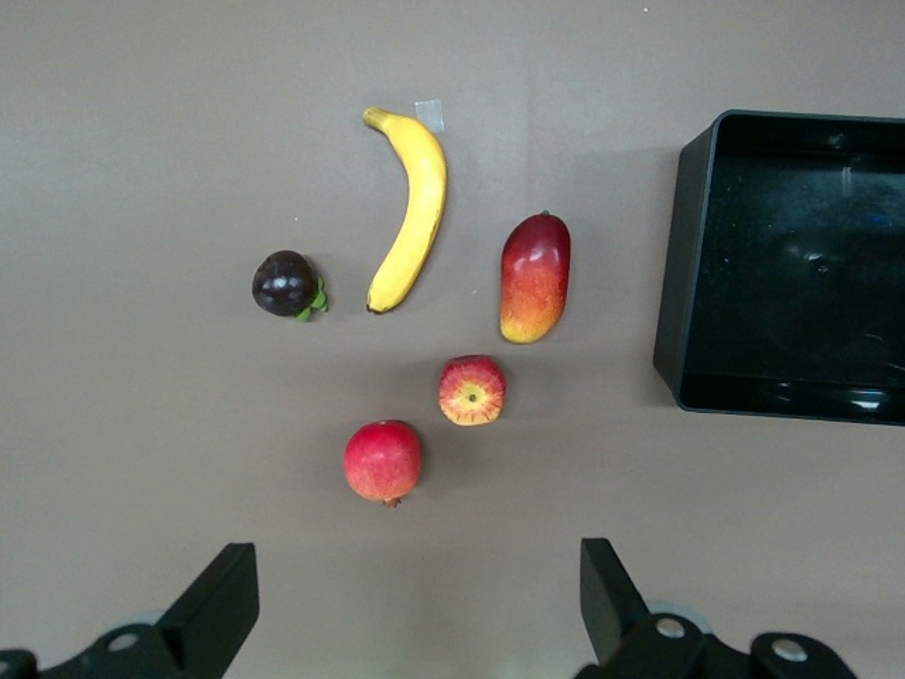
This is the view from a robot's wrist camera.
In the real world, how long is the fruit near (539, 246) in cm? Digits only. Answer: 12
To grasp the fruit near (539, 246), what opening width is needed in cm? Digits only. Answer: 6
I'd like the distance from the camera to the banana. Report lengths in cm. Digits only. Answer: 49
